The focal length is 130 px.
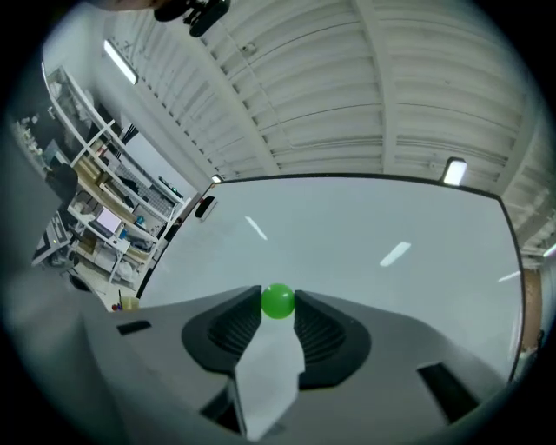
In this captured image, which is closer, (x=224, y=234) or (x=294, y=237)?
(x=294, y=237)

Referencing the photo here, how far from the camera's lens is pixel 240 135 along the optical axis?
5.642 ft

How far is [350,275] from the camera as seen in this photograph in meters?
0.20

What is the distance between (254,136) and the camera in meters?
1.57

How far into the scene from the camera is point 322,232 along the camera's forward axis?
0.27 m

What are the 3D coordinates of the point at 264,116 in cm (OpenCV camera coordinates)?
(-15.8, -128.7, 135.7)

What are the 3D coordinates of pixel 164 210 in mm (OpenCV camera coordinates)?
(-2397, -215, 2284)

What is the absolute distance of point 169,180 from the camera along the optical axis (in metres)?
3.41

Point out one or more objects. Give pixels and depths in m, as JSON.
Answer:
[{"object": "green magnet", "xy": [279, 300], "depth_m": 0.097}]

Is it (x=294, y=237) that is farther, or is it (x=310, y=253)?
(x=294, y=237)

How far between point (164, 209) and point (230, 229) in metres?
2.98

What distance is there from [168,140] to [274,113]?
93.93 inches

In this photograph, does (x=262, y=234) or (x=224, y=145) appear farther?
(x=224, y=145)

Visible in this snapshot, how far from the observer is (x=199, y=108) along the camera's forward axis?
4.781 ft

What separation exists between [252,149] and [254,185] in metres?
1.56

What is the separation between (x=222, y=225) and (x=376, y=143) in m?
1.64

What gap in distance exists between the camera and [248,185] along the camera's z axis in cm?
50.9

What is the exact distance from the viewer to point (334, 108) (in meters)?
1.00
